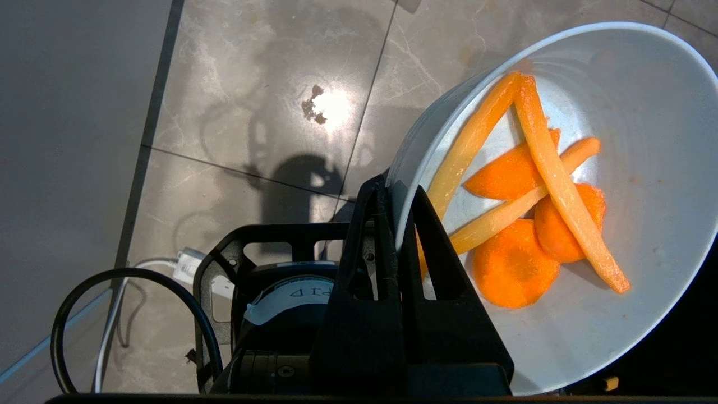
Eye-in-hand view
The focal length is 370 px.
* **depth reading for pixel x=208, y=149:** 0.701 meters
* **pixel x=356, y=18 or pixel x=569, y=128 farther away:** pixel x=356, y=18
* **range pixel x=376, y=87 to pixel x=569, y=128:** 0.578 meters
* **pixel x=395, y=87 depth from viewpoint:** 0.738 meters
* **pixel x=376, y=87 camera depth:** 0.733 meters
* **camera range to pixel x=97, y=24:** 0.393 meters
* **depth to pixel x=84, y=321:** 0.556 meters
